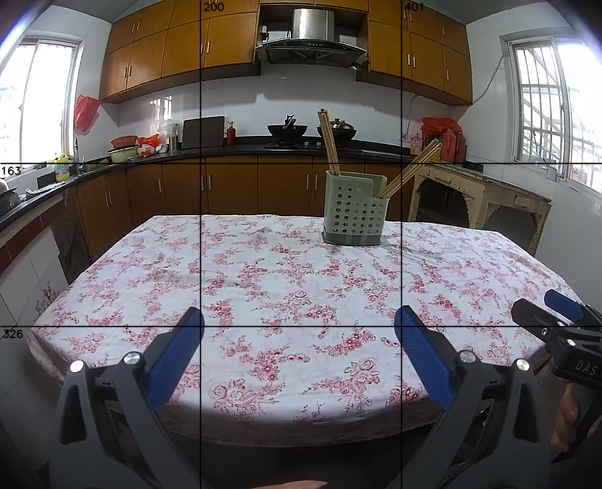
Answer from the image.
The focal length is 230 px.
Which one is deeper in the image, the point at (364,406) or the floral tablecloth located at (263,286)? floral tablecloth located at (263,286)
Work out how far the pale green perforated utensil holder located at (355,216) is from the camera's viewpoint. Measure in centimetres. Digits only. 45.5
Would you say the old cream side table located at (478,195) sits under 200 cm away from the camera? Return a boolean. true
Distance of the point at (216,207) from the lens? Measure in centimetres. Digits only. 162.9
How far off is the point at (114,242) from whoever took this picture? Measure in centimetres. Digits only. 138.1
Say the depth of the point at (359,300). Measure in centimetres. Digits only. 31.7
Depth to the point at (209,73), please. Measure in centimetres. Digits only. 145.8
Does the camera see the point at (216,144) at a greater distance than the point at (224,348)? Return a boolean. true
